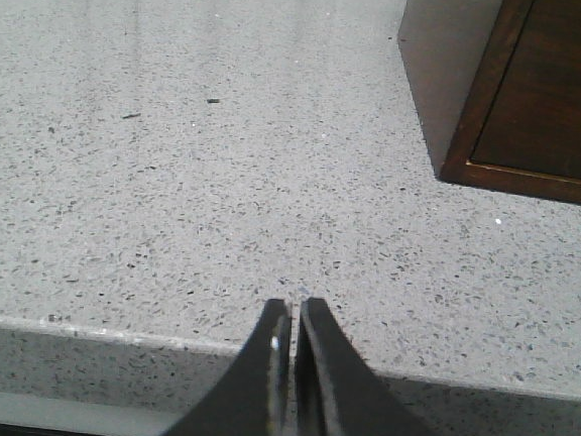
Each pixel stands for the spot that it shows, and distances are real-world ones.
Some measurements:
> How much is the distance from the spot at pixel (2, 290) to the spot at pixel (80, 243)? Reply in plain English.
Measured point to point, the spot at pixel (2, 290) and the spot at pixel (80, 243) are 3.1 cm apart.
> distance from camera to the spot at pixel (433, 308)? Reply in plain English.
The spot at pixel (433, 308) has a depth from the camera of 19.3 cm.
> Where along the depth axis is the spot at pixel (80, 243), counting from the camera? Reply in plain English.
The distance between the lens and the spot at pixel (80, 243) is 19.6 cm.
